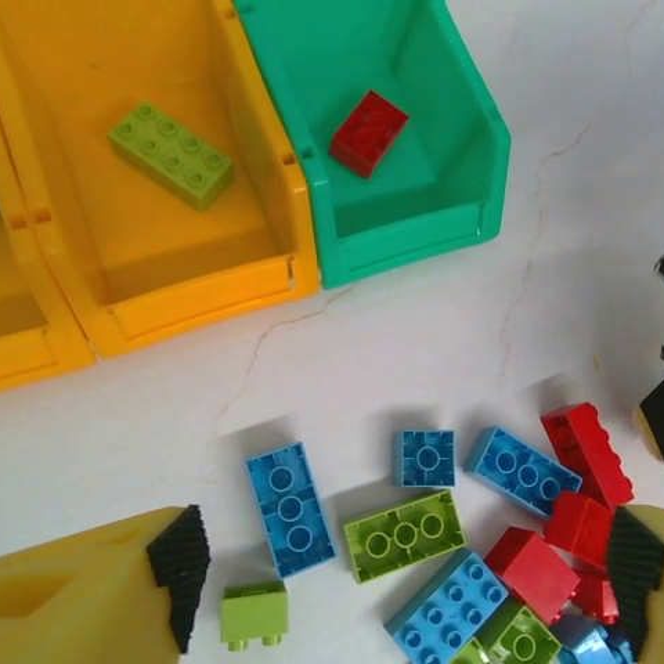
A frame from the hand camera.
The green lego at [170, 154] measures 3 cm across.
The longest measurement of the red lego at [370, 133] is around 5 cm.
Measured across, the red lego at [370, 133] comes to 3 cm.
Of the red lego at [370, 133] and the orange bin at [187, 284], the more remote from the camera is the red lego.
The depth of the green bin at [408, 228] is 32 cm.
